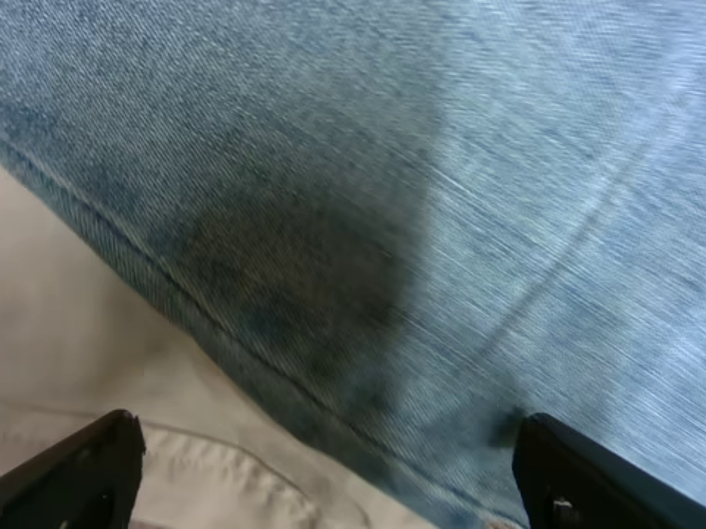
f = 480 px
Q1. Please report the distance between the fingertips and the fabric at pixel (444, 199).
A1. I'd put it at 0.052 meters.

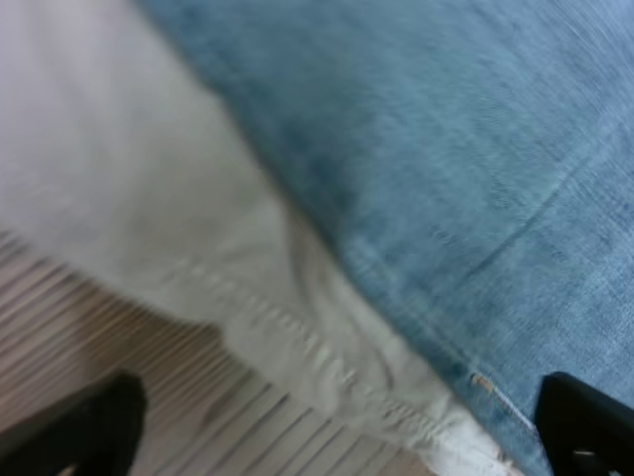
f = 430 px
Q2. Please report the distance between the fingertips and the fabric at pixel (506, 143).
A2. I'd put it at 0.107 meters.

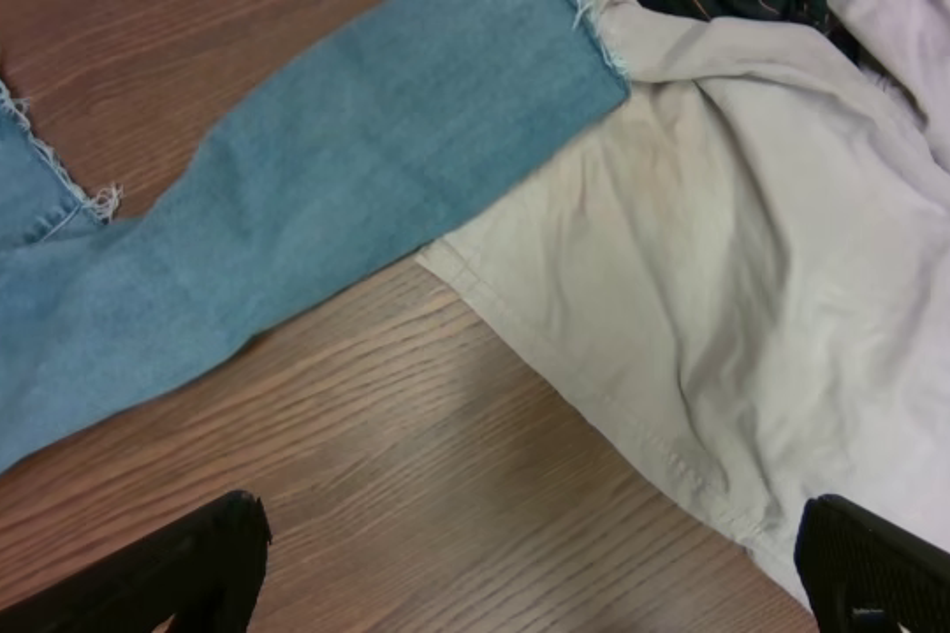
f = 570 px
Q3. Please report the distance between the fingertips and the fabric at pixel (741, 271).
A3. I'd put it at 0.283 meters.

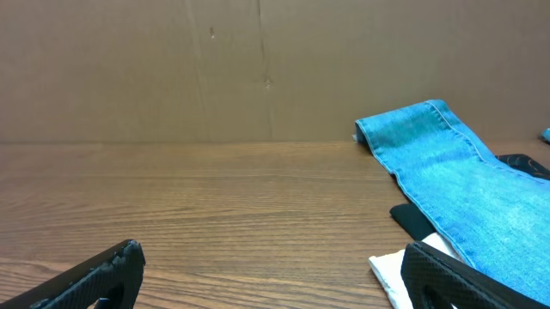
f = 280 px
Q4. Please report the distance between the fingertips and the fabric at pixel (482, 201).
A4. I'd put it at 0.354 meters.

